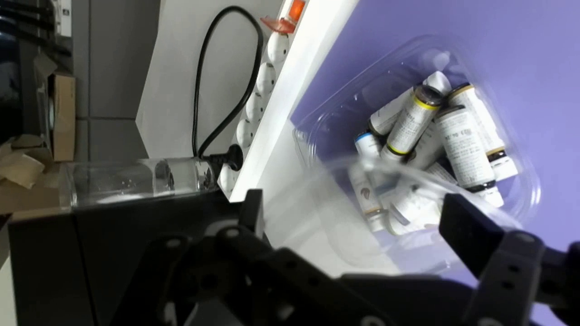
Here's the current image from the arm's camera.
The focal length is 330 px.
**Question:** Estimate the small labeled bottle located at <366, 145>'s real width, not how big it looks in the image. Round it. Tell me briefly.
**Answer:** It's about 2 centimetres across.

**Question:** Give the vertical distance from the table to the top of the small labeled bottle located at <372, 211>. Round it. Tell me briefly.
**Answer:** Its top is 2 centimetres up.

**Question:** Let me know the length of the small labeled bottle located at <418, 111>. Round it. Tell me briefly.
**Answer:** around 7 centimetres

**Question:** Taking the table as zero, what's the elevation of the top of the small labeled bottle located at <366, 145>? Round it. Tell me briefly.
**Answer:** Its top is 3 centimetres up.

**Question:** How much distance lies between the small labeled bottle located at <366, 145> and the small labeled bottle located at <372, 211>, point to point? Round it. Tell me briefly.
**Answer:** The distance is about 7 centimetres.

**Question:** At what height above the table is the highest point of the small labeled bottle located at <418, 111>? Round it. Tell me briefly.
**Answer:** Its top is 5 centimetres up.

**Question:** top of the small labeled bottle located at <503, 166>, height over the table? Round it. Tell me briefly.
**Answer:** It reaches 3 centimetres.

